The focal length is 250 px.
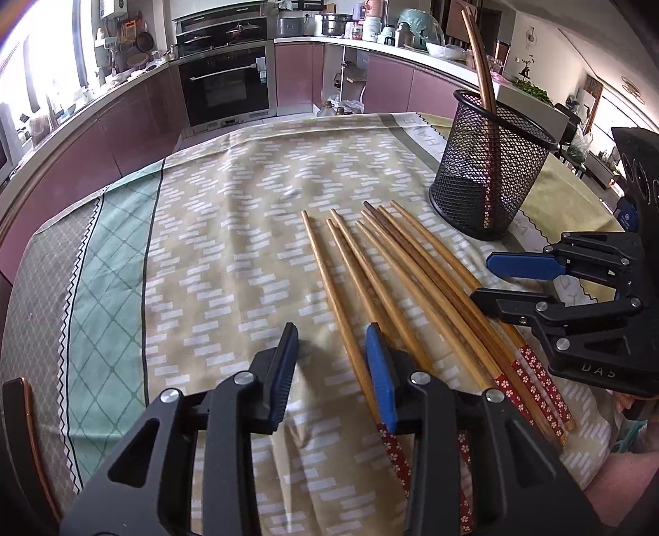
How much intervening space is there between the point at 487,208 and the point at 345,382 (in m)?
0.15

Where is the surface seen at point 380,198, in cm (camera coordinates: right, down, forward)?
(4.0, -5.5, 19.9)

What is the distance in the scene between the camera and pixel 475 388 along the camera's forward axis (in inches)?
4.38

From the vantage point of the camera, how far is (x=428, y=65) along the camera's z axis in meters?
0.65

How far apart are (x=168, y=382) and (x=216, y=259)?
0.09 metres

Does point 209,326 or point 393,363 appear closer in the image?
point 393,363

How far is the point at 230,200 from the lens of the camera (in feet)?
0.61

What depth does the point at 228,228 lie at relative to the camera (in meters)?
0.17

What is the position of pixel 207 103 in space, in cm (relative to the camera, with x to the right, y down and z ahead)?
(-109.2, -143.1, 169.7)

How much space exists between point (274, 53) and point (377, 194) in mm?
2255

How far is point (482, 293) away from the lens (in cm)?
13.3

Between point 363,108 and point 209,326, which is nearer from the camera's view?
point 209,326

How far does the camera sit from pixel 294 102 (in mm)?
2018

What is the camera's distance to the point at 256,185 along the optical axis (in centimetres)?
20.4

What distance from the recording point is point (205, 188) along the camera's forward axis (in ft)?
0.66

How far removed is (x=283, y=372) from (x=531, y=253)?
167 mm

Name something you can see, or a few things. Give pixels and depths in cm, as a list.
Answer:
- patterned yellow-green tablecloth (231,231): 16.9 cm

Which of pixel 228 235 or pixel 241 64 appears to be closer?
pixel 228 235
